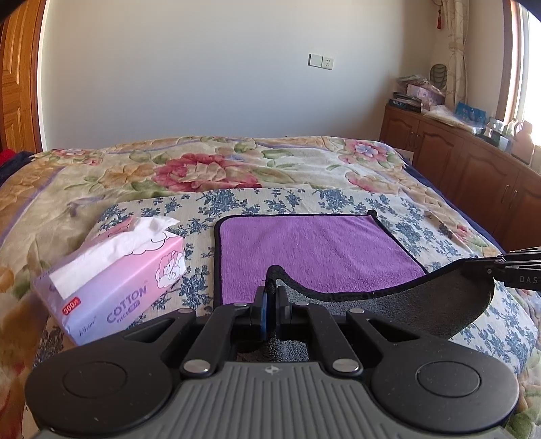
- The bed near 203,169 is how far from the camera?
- About 62.2 centimeters
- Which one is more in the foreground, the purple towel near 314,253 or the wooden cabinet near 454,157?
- The purple towel
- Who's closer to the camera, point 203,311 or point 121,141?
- Point 203,311
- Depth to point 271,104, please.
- About 144.5 centimeters
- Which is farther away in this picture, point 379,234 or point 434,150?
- Point 434,150
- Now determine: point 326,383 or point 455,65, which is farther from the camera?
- Point 455,65
